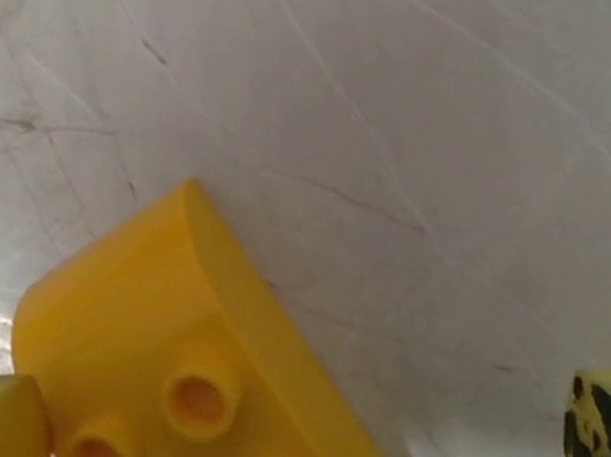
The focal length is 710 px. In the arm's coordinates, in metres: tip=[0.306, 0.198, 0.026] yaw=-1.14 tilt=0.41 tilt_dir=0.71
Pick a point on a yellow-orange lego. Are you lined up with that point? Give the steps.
Yellow-orange lego: at (218, 454)
Where the gripper would land: (303, 408)
Error right in the picture ≈ -0.010 m
Error up in the picture ≈ -0.004 m
Picture right, in the arm's axes = (cos(yaw), sin(yaw)) = (cos(-1.14), sin(-1.14)) = (0.418, -0.909)
Picture up, in the arm's axes = (-sin(yaw), cos(yaw)) = (0.909, 0.418)
Move = error right · picture right + error up · picture up = -0.010 · (0.418, -0.909) + (-0.004) · (0.909, 0.418) = (-0.008, 0.007) m
Goal = tip + move = (0.306, 0.198) + (-0.008, 0.007) = (0.298, 0.205) m
Distance to move = √((-0.008)² + 0.007²) = 0.011 m
Lined up (within 0.02 m)? 0.011 < 0.02, so yes
